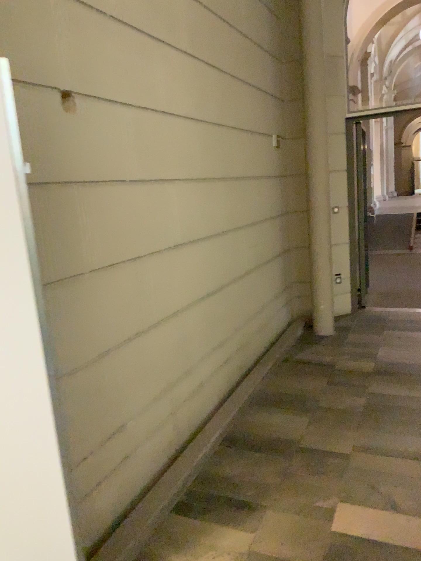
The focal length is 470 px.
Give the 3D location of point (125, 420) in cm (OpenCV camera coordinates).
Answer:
(-43, 75, 238)

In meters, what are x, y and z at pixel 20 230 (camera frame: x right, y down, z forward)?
(-0.53, -0.12, 1.31)

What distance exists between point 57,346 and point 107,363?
39 centimetres

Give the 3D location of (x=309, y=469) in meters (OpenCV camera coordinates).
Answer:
(0.54, 1.06, 2.54)

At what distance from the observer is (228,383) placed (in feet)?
11.9

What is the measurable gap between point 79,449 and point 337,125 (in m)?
3.62

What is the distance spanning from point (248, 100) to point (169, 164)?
1589 millimetres

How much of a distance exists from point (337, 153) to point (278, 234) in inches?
38.5

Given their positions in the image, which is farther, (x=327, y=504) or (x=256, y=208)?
(x=256, y=208)

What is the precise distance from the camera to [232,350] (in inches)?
145

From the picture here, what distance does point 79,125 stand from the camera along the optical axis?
6.70ft

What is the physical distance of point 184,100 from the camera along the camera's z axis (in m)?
2.94

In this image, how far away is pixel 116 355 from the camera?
2312 millimetres

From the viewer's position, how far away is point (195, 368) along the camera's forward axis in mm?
3113

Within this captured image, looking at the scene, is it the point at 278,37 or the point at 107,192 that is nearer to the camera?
the point at 107,192

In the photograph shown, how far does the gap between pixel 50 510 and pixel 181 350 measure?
5.10 ft

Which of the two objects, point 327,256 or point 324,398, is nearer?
point 324,398

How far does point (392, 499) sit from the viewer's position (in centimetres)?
223

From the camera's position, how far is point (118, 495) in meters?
2.31

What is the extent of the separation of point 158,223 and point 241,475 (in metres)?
1.47

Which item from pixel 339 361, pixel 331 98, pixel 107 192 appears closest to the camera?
pixel 107 192

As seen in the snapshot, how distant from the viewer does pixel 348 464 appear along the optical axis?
100 inches

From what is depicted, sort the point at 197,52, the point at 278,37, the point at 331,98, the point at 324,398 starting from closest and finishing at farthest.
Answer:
the point at 197,52 < the point at 324,398 < the point at 331,98 < the point at 278,37
